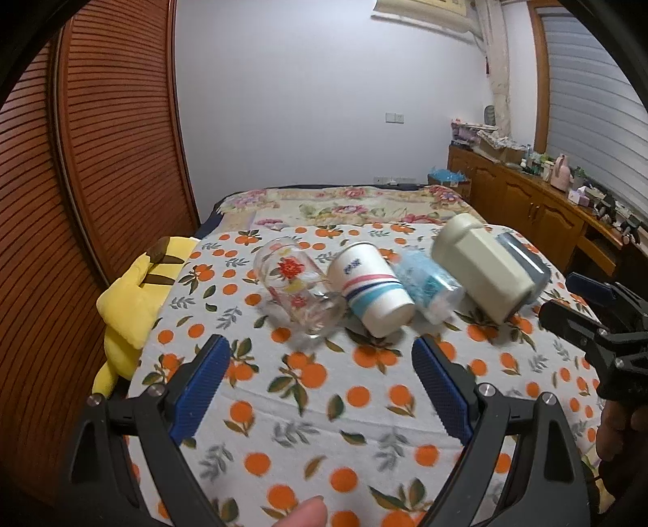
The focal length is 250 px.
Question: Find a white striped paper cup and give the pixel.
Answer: <371, 290>

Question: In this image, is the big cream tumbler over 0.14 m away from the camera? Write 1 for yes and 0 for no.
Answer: 1

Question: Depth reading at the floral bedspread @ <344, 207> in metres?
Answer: 1.192 m.

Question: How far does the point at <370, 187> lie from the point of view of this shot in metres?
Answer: 1.423 m.

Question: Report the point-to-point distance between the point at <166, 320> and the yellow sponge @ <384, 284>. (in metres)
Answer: I can't find the yellow sponge in this picture.

